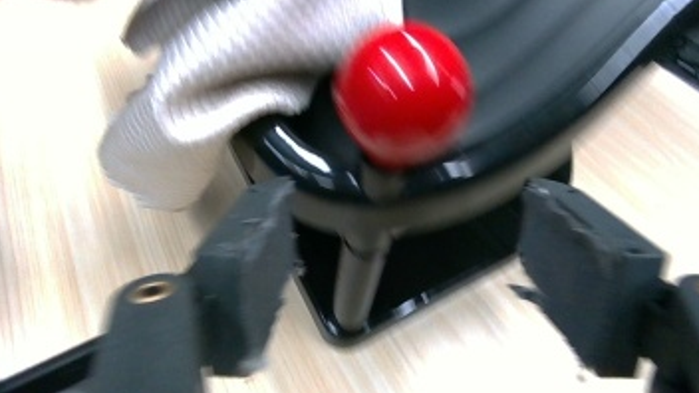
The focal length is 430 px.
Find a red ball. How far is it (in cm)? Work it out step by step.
Location: (402, 80)
Endpoints: (364, 40), (448, 149)
Apparent size = sqrt((448 - 364)**2 + (149 - 40)**2) = 138 px
True size ~ 3.2 cm
Depth = focal length * true size / apparent size = 430 * 3.2 / 138 = 10.0 cm
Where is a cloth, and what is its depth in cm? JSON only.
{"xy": [253, 42], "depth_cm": 11.9}
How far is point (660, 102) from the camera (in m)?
0.370
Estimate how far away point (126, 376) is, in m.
0.049
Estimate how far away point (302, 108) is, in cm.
13.6
